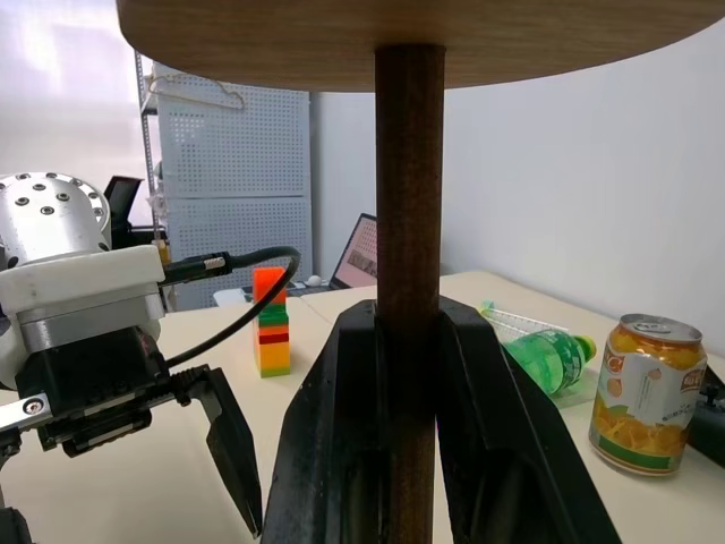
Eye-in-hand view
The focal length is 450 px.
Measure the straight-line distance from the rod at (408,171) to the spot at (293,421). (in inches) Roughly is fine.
~2 in.
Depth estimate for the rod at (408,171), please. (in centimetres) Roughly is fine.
~8 cm.
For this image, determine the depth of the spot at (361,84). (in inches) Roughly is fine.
~4 in.
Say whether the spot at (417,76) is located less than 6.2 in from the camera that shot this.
Yes.
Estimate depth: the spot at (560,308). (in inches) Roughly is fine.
~27 in.
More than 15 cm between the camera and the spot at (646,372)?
Yes.
